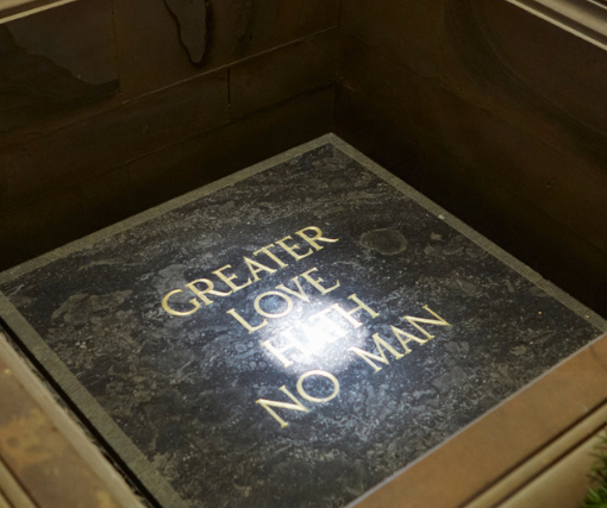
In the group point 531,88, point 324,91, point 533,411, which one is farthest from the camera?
point 324,91

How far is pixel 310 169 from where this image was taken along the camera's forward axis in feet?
10.2

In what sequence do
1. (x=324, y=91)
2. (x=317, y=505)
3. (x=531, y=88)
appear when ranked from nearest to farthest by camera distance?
1. (x=317, y=505)
2. (x=531, y=88)
3. (x=324, y=91)

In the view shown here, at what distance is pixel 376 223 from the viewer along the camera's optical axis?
2899 millimetres

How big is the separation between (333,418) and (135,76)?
106 centimetres

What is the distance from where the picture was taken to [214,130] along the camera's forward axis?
2927mm

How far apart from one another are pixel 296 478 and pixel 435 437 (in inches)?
13.4

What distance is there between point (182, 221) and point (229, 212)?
0.46 ft

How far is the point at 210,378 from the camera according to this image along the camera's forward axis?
240cm

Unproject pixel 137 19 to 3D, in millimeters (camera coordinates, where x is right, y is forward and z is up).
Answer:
(-429, 2528, 606)

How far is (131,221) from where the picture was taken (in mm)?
2866

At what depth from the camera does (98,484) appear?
1172 mm

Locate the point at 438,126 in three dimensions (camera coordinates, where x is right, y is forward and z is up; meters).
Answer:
(0.39, 2.86, 0.37)

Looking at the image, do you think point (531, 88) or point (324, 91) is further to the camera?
point (324, 91)

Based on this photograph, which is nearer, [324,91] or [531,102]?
[531,102]

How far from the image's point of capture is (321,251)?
279cm

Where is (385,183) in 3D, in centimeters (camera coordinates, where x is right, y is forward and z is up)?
(25, 305, 22)

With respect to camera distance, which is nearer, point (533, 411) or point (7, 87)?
point (533, 411)

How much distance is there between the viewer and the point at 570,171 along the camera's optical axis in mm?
2548

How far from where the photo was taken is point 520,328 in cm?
259

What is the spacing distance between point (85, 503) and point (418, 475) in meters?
0.40

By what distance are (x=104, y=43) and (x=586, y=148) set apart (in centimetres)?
125

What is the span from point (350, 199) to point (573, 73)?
84 centimetres
